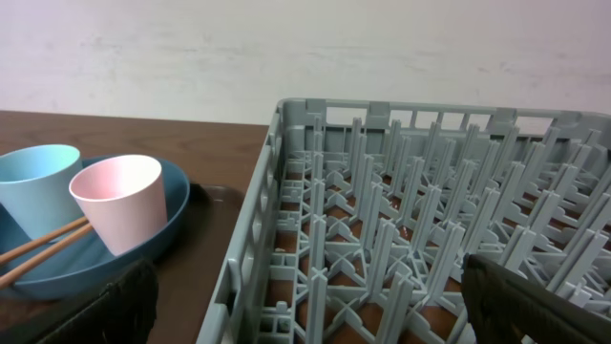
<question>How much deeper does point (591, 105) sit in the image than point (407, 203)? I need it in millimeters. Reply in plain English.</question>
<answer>Subtracting the depth of point (407, 203) from that of point (591, 105) gives 195 mm.</answer>
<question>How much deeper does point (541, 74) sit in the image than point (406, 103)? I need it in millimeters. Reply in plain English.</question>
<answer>Subtracting the depth of point (406, 103) from that of point (541, 74) gives 69 mm.</answer>
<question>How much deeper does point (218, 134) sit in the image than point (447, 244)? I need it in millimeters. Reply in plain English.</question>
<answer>Subtracting the depth of point (447, 244) from that of point (218, 134) gives 336 mm.</answer>
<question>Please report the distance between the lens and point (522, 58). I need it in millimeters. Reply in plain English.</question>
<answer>The camera sees point (522, 58) at a depth of 518 mm.</answer>
